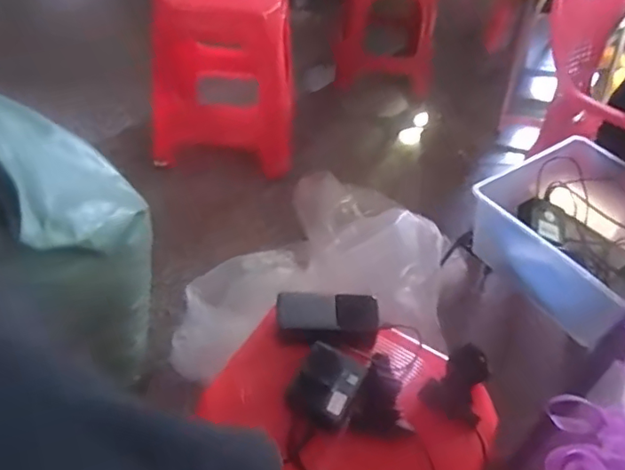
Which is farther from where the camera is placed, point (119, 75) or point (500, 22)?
point (500, 22)

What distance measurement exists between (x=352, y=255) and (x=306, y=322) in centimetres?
34.9

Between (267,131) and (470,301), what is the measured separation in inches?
28.04

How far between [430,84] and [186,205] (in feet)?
3.168

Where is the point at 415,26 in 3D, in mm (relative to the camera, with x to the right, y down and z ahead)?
(345, -700, 1807)

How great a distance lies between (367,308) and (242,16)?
3.053 ft

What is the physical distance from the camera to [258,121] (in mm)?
1526

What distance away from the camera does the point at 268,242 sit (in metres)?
1.439

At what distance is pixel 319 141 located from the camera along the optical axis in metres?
2.103

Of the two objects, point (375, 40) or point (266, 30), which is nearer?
point (266, 30)

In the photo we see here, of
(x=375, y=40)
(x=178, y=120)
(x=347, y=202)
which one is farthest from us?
(x=375, y=40)

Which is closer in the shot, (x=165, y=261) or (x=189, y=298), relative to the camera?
(x=189, y=298)

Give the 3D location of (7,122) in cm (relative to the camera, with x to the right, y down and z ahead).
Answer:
(-54.2, -20.0, 94.9)

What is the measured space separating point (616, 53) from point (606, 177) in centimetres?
97.0

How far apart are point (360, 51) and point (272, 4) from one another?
2.364 ft

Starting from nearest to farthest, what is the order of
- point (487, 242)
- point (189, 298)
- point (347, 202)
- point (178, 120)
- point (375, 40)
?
point (487, 242)
point (189, 298)
point (347, 202)
point (178, 120)
point (375, 40)

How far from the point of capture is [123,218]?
893 mm

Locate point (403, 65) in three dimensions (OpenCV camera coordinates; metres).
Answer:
(0.319, -0.599, 1.910)

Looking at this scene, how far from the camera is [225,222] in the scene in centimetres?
148.9

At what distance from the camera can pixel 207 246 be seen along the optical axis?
4.665 ft

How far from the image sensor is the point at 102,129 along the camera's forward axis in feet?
5.431

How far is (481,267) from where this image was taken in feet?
4.503

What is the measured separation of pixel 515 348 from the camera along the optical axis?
1.375 m
